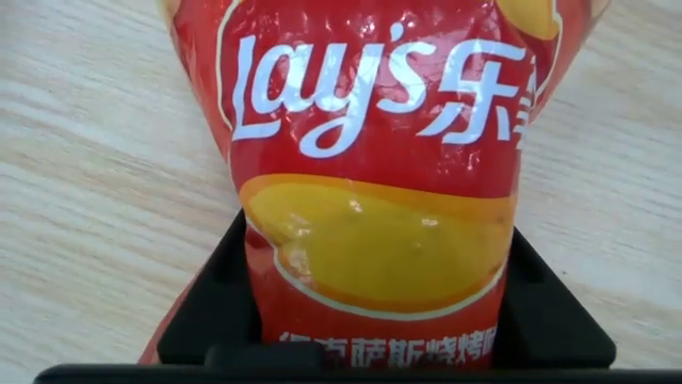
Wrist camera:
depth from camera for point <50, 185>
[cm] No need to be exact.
17
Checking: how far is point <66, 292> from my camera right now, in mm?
159
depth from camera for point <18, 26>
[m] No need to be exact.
0.18
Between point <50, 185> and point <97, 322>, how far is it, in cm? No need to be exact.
7
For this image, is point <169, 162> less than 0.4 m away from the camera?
Yep
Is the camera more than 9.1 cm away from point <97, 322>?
Yep
